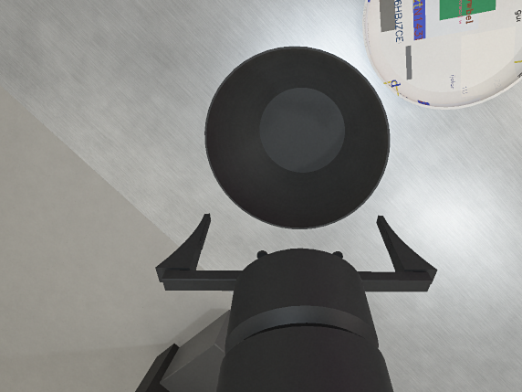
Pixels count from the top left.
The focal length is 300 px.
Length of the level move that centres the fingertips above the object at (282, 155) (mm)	36
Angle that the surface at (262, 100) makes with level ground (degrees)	46
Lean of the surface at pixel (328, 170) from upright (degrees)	46
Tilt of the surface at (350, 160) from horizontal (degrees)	51
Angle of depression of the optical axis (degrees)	63
